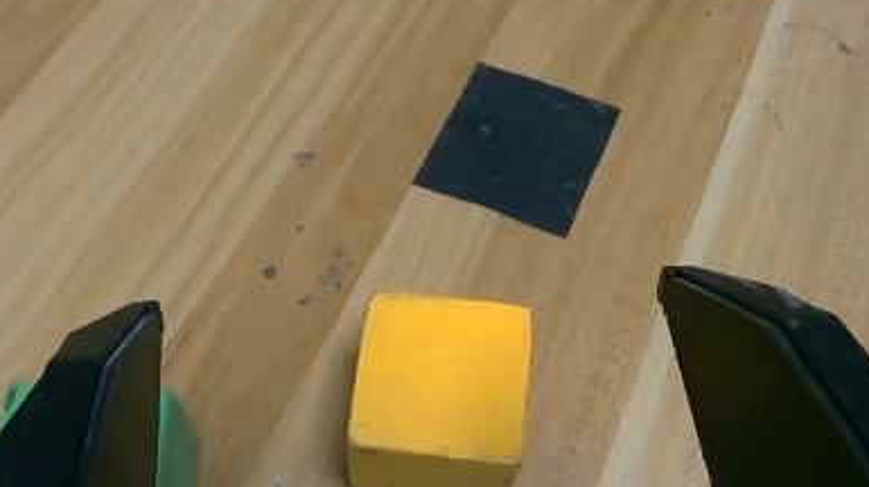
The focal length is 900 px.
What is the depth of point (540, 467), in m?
0.23
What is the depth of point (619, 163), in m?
0.27
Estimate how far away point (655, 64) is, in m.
0.29
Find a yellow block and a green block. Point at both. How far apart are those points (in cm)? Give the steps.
Yellow block: at (443, 375), depth ≈ 20.0 cm
Green block: at (177, 472), depth ≈ 22.2 cm
Difference in the image plane ≈ 6.8 cm
Depth difference = 22.2 − 20.0 = 2.2 cm
Straight-line distance = √(difference in the image plane² + depth difference²) = √(6.8² + 2.2²) = 7.1 cm
